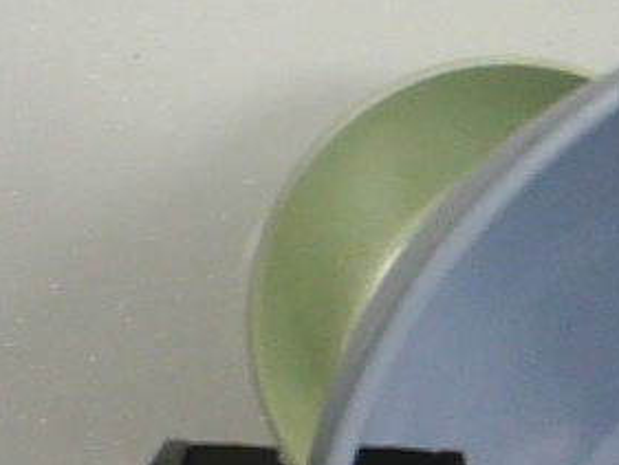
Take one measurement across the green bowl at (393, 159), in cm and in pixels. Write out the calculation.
Real span ≈ 10.1 cm
Edges: (256, 381), (488, 62)
Span in the image = √((488 - 256)² + (381 - 62)²) = 394 px
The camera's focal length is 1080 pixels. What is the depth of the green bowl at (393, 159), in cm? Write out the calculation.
Depth = focal length · real span / span in the image = 1080 · 10.1 / 394 = 27.7 cm
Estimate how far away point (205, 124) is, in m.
0.331
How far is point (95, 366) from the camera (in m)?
0.324
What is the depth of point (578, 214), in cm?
14.3
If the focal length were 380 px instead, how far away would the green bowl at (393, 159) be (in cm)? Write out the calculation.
Depth = focal length · real span / span in the image = 380 · 10.1 / 394 = 9.7 cm
